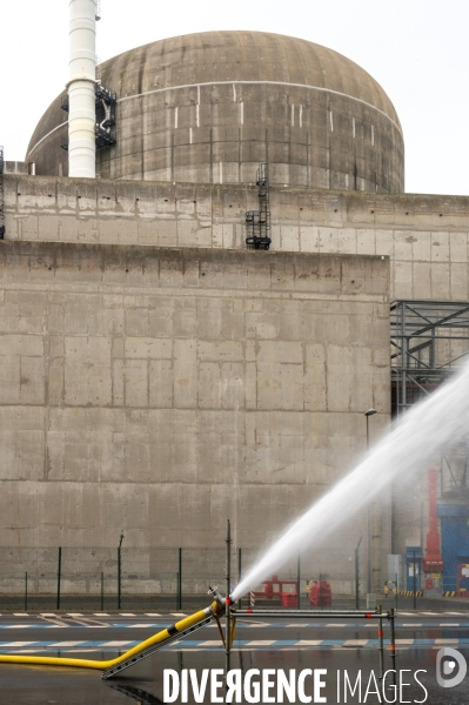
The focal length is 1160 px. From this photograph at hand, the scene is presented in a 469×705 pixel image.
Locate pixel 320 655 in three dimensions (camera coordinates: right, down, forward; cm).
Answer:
(176, 622, 2388)

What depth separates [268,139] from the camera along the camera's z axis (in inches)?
2672

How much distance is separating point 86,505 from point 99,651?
26.1 m

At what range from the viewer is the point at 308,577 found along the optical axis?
50969 mm

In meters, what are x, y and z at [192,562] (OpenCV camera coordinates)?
(-1.83, 9.06, 50.16)

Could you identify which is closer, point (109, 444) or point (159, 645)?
point (159, 645)

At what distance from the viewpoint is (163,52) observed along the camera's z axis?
70.6 meters

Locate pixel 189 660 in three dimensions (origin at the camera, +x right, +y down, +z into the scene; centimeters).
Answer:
(-86, 597, 2245)

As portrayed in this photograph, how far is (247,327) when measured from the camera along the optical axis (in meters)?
53.0

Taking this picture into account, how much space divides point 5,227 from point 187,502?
59.0 feet

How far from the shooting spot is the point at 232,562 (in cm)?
4975

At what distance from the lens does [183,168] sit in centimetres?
6775

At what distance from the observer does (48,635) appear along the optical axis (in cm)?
2933

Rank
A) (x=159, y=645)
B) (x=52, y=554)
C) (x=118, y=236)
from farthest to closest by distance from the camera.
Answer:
1. (x=118, y=236)
2. (x=52, y=554)
3. (x=159, y=645)

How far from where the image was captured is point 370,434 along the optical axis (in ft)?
174

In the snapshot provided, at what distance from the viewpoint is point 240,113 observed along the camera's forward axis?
68.1 m

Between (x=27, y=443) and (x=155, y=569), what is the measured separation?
779 centimetres

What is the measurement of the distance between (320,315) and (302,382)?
3.29 m

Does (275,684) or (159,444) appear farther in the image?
(159,444)

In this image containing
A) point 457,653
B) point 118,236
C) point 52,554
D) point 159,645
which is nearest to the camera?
point 159,645

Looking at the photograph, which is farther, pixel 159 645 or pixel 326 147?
pixel 326 147

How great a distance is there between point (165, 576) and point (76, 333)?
37.4 ft

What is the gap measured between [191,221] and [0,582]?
21.2 m
